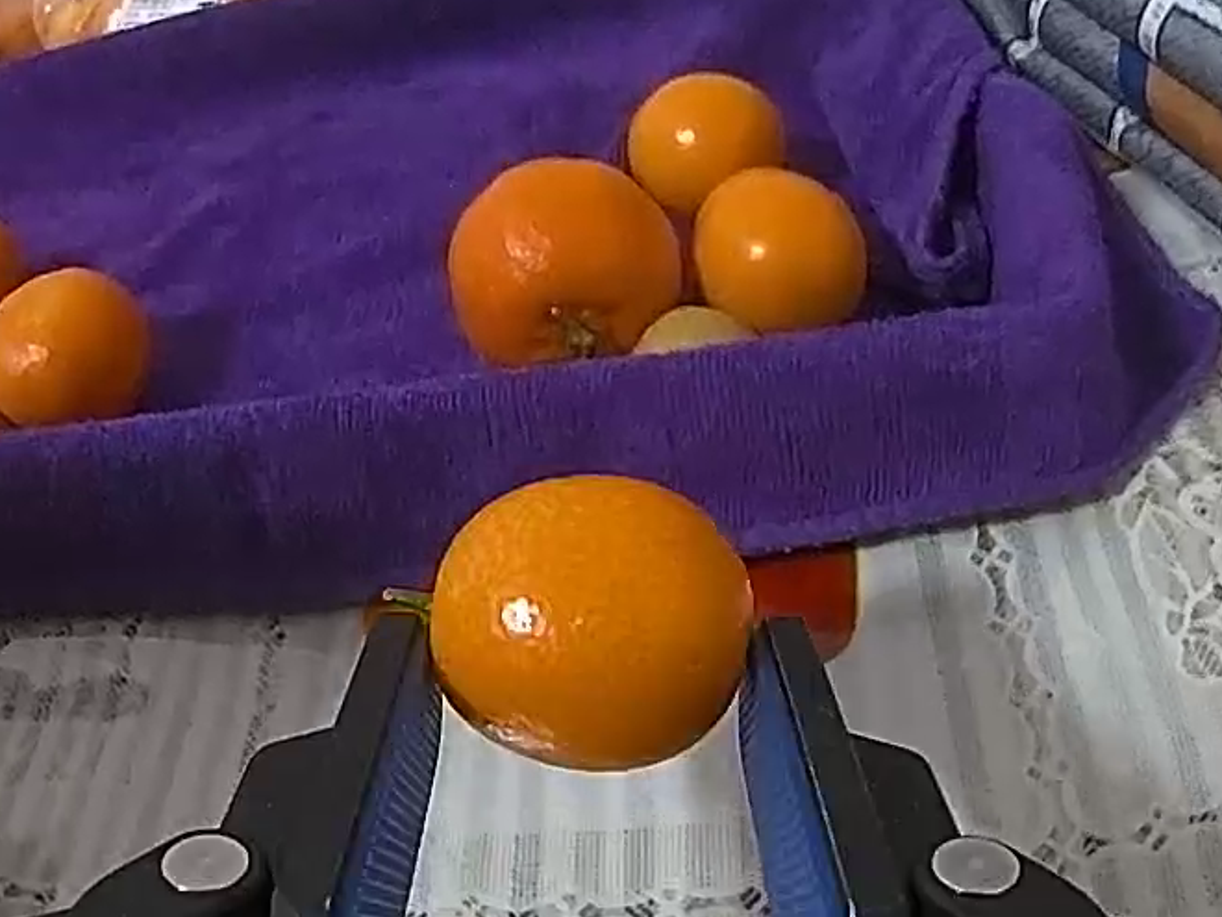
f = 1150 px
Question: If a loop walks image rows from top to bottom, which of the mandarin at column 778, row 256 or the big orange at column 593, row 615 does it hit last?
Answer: the big orange

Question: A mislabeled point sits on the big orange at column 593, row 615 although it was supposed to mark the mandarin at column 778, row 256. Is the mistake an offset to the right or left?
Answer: left

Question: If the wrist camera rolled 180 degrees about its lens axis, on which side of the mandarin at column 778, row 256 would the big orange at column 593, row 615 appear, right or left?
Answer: right

